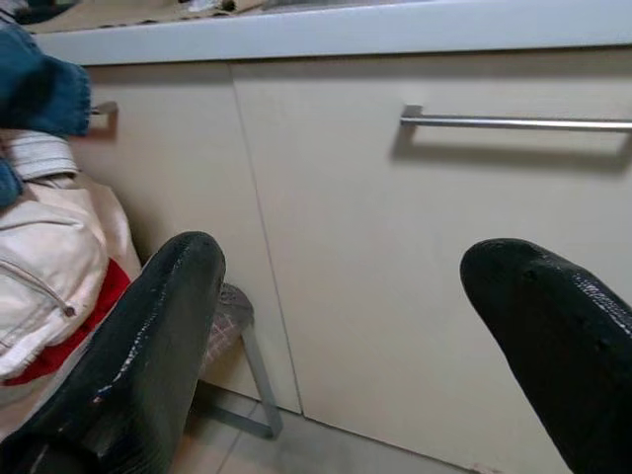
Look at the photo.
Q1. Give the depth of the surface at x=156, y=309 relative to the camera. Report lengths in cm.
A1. 6.7 cm.

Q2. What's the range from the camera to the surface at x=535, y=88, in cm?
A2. 29.7 cm.

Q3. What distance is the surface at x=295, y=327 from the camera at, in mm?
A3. 592 mm.

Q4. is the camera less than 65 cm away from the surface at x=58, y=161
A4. Yep.

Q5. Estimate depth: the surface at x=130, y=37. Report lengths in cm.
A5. 43.3 cm.

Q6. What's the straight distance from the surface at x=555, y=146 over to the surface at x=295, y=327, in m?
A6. 0.411 m.

